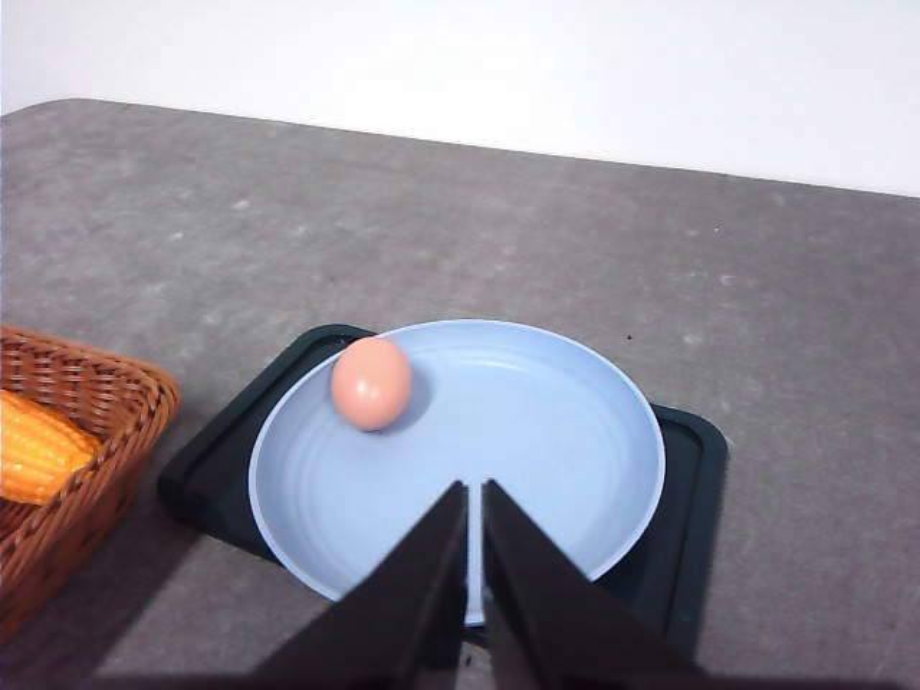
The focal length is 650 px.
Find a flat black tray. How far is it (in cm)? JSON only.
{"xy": [689, 502], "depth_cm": 31.9}
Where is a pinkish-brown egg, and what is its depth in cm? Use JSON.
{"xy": [373, 384], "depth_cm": 33.7}
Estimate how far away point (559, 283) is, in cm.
48.5
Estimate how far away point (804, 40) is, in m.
0.551
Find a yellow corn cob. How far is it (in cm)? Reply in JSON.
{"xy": [33, 444], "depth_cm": 29.3}
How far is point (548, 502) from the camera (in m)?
0.315
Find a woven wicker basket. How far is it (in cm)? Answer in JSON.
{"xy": [79, 430], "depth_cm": 31.2}
